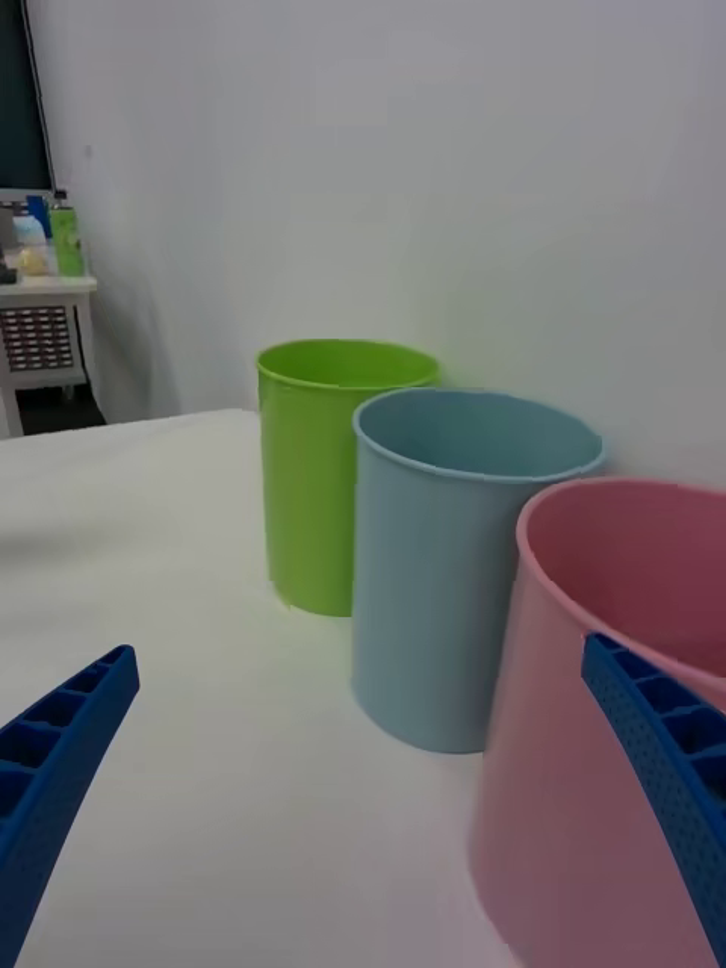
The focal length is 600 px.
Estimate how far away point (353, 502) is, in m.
0.50
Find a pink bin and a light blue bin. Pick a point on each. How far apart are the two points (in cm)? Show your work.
Pink bin: pixel (563, 844), depth ≈ 26.4 cm
Light blue bin: pixel (437, 499), depth ≈ 33.2 cm
Difference across the image ≈ 16.1 cm
Depth difference = 33.2 − 26.4 = 6.8 cm
Straight-line distance = √(difference across the image² + depth difference²) = √(16.1² + 6.8²) = 17.5 cm
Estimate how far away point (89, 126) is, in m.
1.96
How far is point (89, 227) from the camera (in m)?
2.33
